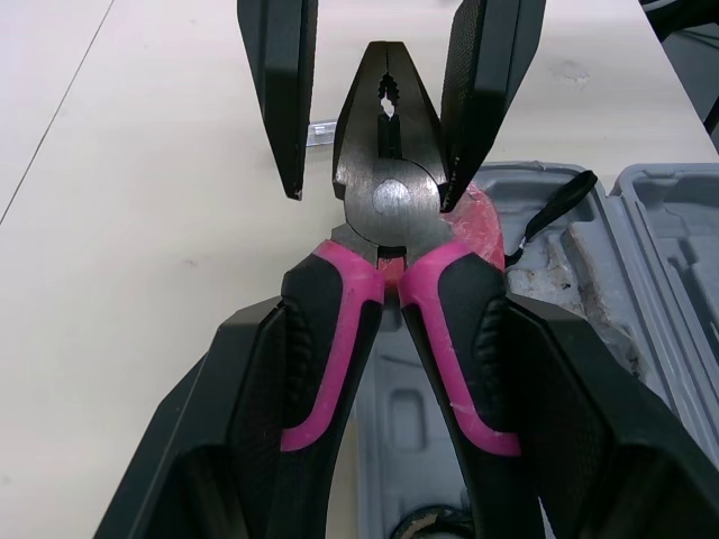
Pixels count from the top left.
The pliers @ (389, 202) closer than 50mm to the lens?

no

The point at (290, 280) closer than 41mm to the lens?

no

The point at (685, 366) closer than 100mm to the lens?

no

